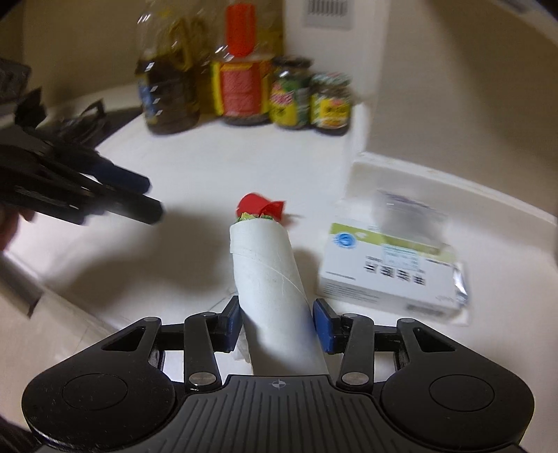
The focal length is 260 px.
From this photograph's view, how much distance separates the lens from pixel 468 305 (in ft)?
0.616

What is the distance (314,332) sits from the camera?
0.120m

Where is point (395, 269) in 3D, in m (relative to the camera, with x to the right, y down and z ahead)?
(0.093, 0.022, 0.187)

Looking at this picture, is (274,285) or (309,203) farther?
(309,203)

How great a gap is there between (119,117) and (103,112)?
0.051 m

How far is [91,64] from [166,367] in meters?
1.008

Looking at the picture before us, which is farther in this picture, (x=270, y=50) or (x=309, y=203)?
(x=270, y=50)

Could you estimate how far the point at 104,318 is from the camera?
18.1 centimetres

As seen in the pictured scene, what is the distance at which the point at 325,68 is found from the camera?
37.6 cm

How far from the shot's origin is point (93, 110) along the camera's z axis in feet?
1.590

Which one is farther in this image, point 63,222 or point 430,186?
point 63,222

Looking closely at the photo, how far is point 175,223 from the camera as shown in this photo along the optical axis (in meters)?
0.258

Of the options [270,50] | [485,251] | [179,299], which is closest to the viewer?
[179,299]

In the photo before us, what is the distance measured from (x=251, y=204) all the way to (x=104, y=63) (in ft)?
2.813

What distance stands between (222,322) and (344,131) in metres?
0.390

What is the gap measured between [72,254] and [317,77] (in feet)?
1.357

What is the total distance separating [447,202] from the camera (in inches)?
9.48

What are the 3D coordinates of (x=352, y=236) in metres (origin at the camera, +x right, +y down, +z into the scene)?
(0.064, -0.004, 0.211)

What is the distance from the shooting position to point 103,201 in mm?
130

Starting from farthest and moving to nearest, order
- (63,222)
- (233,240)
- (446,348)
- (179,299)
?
(63,222), (179,299), (233,240), (446,348)

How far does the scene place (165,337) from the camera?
8.1 cm

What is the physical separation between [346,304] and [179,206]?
203 mm

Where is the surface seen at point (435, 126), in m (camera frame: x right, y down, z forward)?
(0.156, -0.113, 0.203)
